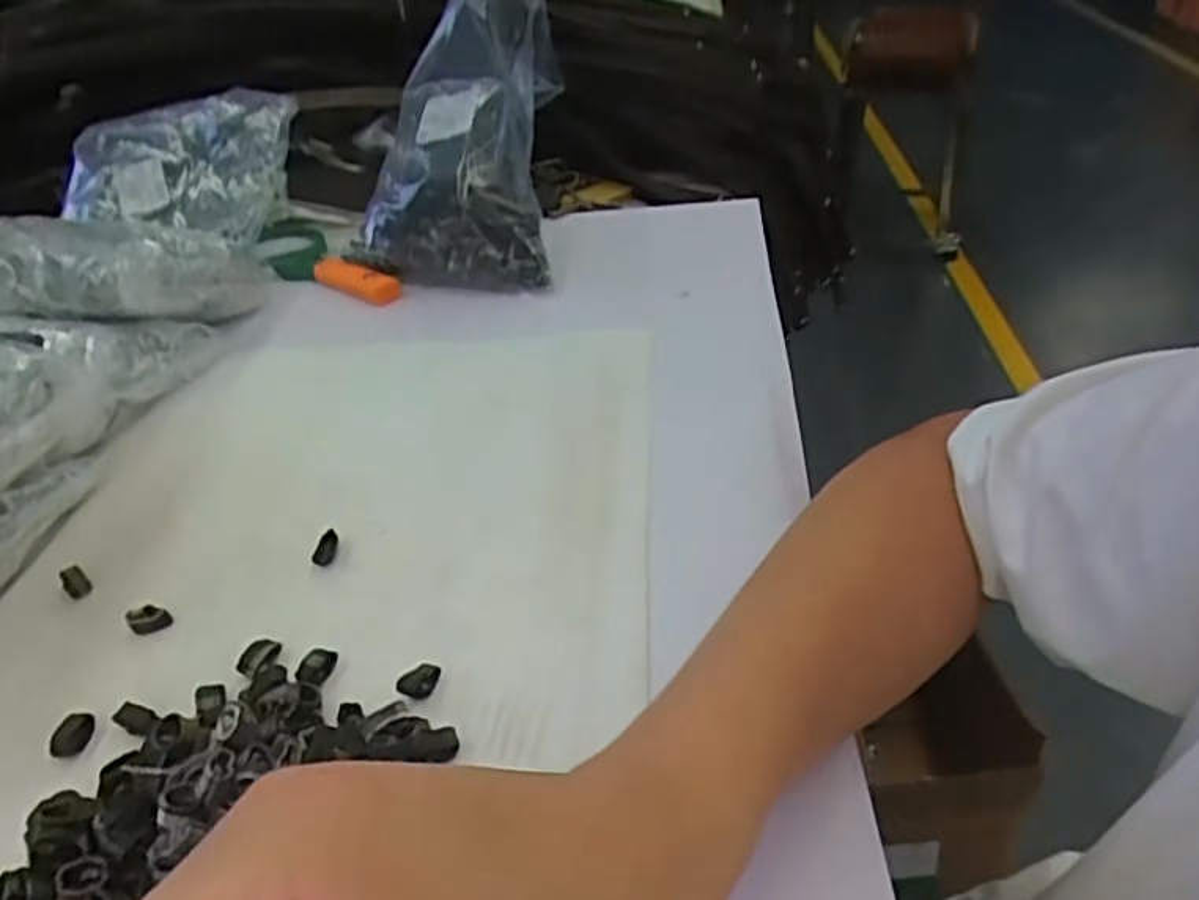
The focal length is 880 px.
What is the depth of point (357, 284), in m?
0.674
